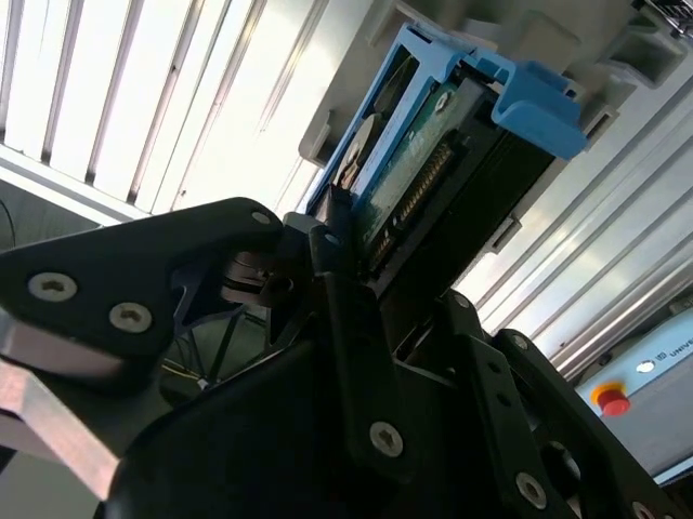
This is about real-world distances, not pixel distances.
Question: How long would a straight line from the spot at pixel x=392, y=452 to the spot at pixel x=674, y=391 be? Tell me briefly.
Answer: I get 22.1 inches.

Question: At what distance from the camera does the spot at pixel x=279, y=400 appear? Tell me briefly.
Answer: I'd say 2.8 inches.

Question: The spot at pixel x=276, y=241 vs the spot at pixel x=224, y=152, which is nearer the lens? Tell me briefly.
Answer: The spot at pixel x=276, y=241, by the look of it.

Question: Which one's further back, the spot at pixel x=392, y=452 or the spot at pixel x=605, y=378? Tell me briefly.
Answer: The spot at pixel x=605, y=378, I'd say.

